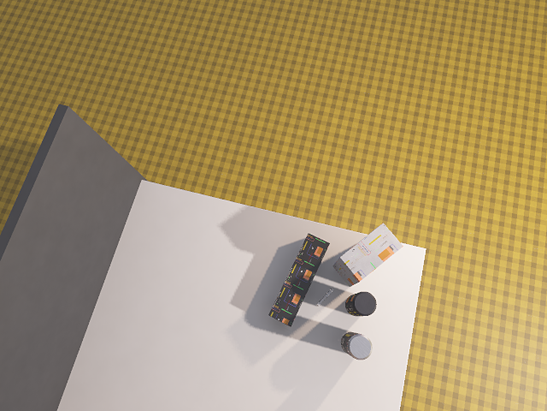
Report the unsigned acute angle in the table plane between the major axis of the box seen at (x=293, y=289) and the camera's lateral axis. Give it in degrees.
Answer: 63
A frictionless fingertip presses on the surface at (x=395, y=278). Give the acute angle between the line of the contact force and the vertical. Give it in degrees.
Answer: 0
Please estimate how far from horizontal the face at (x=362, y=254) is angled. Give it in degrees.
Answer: 0
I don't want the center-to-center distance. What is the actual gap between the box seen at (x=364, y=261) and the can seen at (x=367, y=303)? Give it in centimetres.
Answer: 2
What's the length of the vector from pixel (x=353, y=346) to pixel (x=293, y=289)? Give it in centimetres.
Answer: 19
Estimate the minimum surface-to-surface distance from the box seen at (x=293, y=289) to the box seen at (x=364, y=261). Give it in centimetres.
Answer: 3
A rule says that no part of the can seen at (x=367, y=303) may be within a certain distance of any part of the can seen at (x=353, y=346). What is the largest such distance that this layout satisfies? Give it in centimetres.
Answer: 4
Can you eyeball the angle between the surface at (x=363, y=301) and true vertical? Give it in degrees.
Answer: 90
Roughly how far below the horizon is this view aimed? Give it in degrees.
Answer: 74
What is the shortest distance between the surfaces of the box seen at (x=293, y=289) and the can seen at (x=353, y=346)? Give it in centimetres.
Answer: 12
